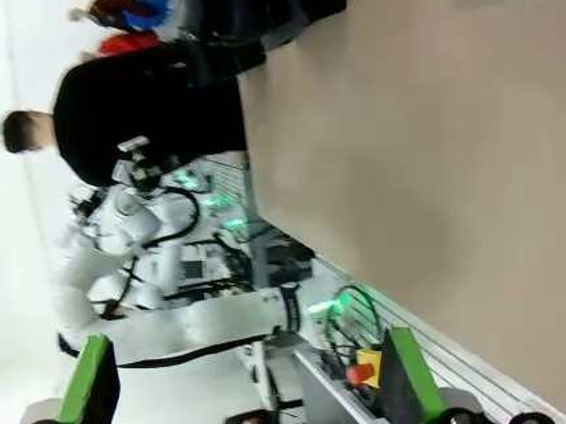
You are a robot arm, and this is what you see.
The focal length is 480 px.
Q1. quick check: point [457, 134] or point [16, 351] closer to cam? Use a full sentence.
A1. From the camera's viewpoint, the closer of point [457, 134] and point [16, 351] is point [457, 134].

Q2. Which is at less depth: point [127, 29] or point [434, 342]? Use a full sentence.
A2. Comparing point [127, 29] with point [434, 342], the nearer to the camera is point [434, 342].

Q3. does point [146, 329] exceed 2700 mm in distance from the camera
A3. No

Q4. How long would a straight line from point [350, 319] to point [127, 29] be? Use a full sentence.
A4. From point [350, 319] to point [127, 29] it is 4155 mm.

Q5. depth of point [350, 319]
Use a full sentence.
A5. From the lens, point [350, 319] is about 1137 mm away.

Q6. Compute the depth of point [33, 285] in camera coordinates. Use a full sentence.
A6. The camera's distance to point [33, 285] comes out to 4965 mm.

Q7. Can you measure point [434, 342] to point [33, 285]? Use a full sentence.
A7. The distance of point [434, 342] from point [33, 285] is about 5245 mm.

